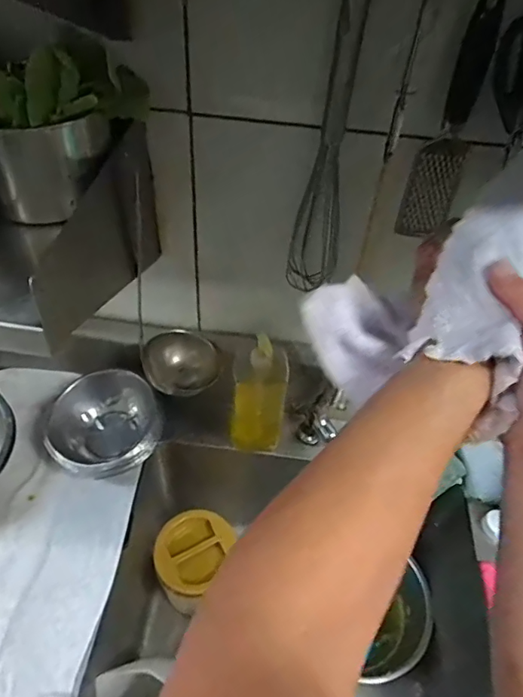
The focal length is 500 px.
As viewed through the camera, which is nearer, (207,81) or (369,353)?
(369,353)

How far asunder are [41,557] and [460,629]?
673 millimetres

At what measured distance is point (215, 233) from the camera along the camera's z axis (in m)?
0.810

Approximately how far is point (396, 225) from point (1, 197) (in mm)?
421

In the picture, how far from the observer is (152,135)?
22.86 inches

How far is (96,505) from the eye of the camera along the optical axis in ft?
2.441

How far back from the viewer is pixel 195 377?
0.752 meters

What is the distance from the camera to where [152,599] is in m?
0.898

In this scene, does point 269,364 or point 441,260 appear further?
point 269,364

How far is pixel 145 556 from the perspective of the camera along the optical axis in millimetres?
929

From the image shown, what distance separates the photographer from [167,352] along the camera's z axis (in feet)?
2.446

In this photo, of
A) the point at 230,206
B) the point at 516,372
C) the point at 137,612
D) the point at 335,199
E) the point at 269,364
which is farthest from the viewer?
the point at 137,612

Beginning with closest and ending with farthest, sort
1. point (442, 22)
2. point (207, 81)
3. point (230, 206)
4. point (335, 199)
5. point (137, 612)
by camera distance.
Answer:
point (442, 22) → point (207, 81) → point (335, 199) → point (230, 206) → point (137, 612)

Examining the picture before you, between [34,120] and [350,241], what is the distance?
360 millimetres

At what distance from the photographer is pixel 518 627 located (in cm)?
33.7

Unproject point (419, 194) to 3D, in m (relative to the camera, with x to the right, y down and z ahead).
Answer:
(0.179, -0.175, 0.564)

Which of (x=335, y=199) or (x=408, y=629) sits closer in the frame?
(x=335, y=199)

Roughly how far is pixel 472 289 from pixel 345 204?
0.841ft

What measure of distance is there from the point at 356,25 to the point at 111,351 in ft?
1.891

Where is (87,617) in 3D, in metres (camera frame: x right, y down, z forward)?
(-0.223, 0.344, 0.644)

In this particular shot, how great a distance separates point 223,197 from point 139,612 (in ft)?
2.347

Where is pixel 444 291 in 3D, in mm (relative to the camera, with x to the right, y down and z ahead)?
(138, -43, 376)

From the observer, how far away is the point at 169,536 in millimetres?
866
